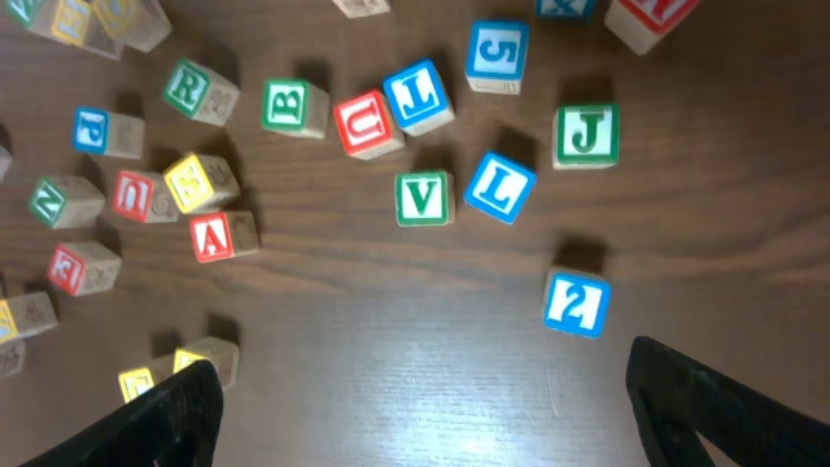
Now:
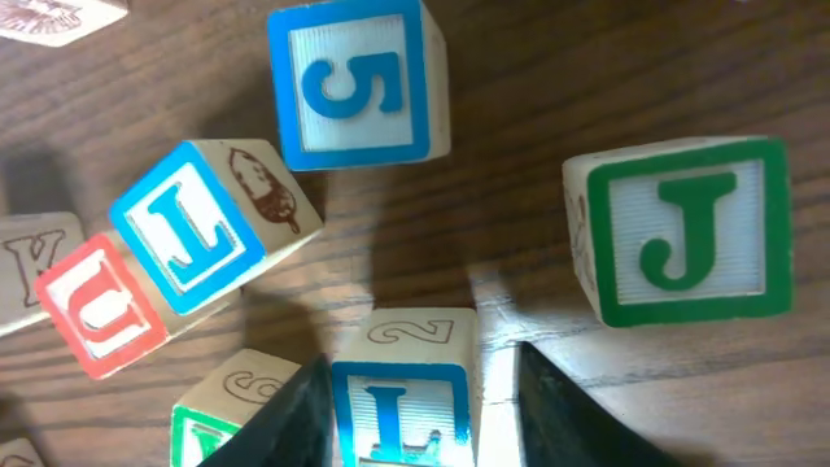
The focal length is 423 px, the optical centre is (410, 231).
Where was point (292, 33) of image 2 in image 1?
[481, 29]
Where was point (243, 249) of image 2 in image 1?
[438, 104]
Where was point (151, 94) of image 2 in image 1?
[387, 45]
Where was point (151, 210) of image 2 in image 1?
[403, 84]
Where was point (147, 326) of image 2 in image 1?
[383, 132]
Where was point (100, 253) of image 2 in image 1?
[372, 99]
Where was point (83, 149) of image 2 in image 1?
[343, 65]
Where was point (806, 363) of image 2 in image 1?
[649, 205]
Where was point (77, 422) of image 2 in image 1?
[286, 206]
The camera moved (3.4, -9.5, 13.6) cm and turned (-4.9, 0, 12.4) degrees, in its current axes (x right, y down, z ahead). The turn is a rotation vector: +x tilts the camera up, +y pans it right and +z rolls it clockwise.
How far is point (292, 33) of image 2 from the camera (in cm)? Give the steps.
In image 1: (481, 29)
Lens distortion: small
Without the rotation = (481, 29) rotated by (4.9, 0, -12.4) degrees = (433, -28)
Disparity in x = 433 - 292 = 141 px
Pixels from centre = 433 - 410 = 23 px
Depth = (focal length × move right - pixels from centre × move ahead) / disparity = (423 × 3.4 - 23 × 13.6) / 141 = (1438.2 - 312.8) / 141 = 1125.4 / 141 = 8.0 cm
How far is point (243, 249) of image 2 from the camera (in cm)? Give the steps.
In image 1: (438, 104)
Lens distortion: small
Without the rotation = (438, 104) rotated by (4.9, 0, -12.4) degrees = (406, 61)
Disparity in y = 61 - 249 = -188 px
Pixels from centre = 61 - 231 = -170 px
Depth = (focal length × move down - pixels from centre × move ahead) / disparity = (423 × (-9.5) - (-170) × 13.6) / (-188) = (-4018.5 - (-2312)) / (-188) = -1706.5 / (-188) = 9.1 cm
